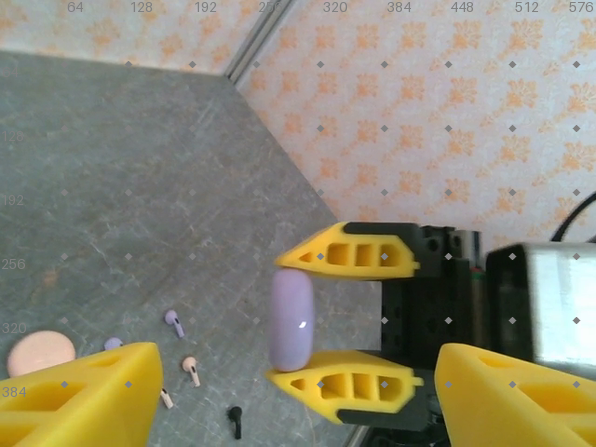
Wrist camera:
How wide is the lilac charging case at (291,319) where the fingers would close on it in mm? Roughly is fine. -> around 19 millimeters
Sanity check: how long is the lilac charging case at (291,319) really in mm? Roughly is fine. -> around 44 millimeters
